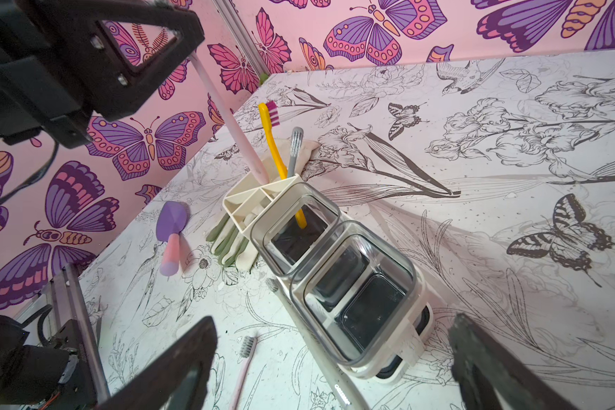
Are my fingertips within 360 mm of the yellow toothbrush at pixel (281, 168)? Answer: yes
